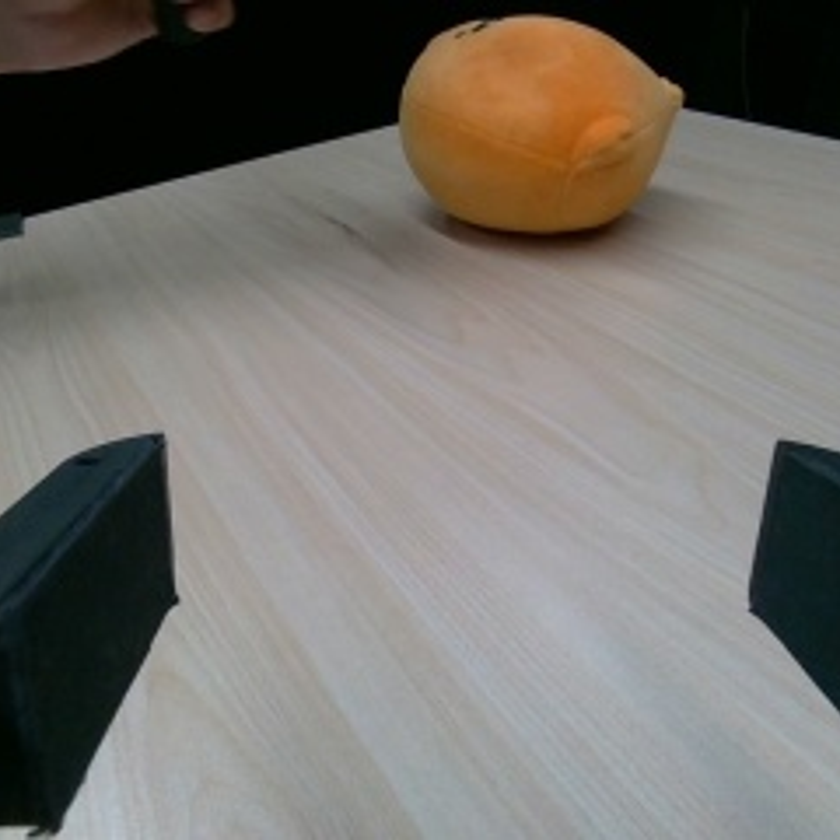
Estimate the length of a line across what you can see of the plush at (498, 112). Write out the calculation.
Real span ~ 13.3 cm
Edges: (411, 77), (654, 176)
Span in the image = sqrt((654 - 411)**2 + (176 - 77)**2) = 262 px
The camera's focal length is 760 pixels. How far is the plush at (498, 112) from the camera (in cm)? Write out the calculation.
Distance from the camera = focal length * real span / span in the image = 760 * 13.3 / 262 = 38.6 cm
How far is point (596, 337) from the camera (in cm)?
32.8
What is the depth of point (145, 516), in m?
0.090
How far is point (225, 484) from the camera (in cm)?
26.8
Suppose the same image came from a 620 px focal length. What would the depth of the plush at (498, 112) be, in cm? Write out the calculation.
Distance from the camera = focal length * real span / span in the image = 620 * 13.3 / 262 = 31.5 cm
